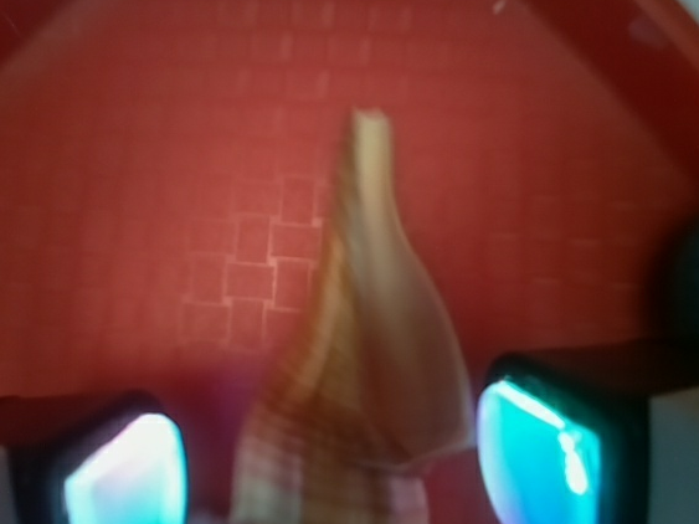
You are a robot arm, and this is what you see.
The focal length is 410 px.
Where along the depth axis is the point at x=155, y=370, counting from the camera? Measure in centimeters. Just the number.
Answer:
7.9
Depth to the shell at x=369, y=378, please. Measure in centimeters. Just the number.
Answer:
7.7
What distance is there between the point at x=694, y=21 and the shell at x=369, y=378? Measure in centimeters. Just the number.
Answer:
8.8
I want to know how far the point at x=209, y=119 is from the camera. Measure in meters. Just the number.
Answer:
0.083
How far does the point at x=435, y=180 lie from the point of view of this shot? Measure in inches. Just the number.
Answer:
3.3
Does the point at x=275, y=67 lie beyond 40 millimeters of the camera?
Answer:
Yes.
